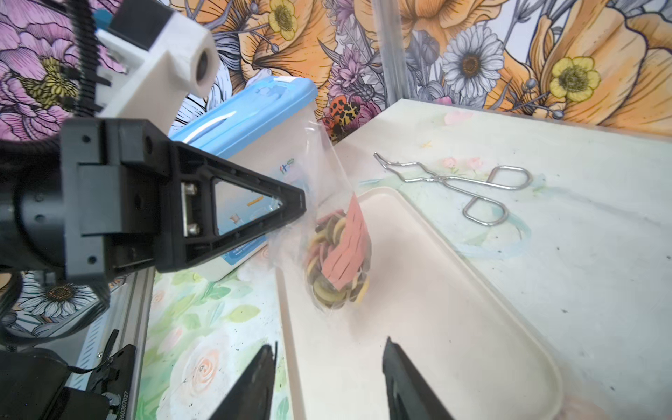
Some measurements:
The remaining forward travel before the fingers are even with the tray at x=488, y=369 is 6.4 centimetres.
For alignment with the tray, the direction of travel is right.
The ziploc bag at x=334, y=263 is located 10.3 centimetres from the end effector's fingertips.
